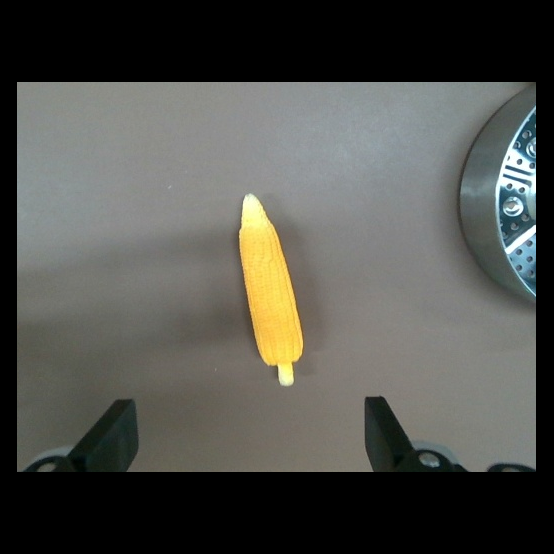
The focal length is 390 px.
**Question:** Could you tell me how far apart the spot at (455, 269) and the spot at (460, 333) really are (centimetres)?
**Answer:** 7.3 cm

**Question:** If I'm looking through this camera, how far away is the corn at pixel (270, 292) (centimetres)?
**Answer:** 38.7 cm

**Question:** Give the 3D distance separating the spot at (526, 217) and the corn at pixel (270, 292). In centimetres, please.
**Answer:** 27.9 cm

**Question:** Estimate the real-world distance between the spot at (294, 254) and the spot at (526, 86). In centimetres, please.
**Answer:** 28.2 cm

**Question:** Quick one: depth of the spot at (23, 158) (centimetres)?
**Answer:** 41.1 cm

